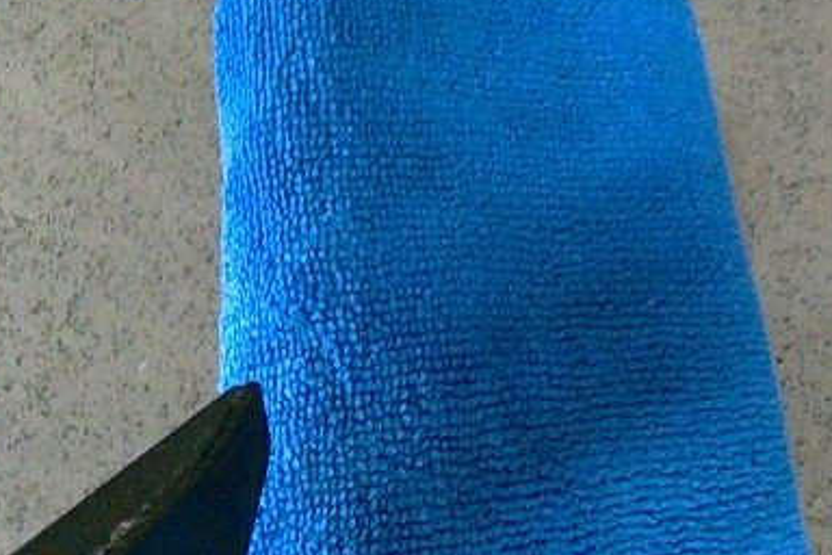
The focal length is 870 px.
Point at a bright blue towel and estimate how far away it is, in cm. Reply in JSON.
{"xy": [529, 536], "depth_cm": 13.9}
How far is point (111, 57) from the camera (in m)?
0.361
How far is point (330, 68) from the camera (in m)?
0.156
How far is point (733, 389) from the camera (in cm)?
16.6
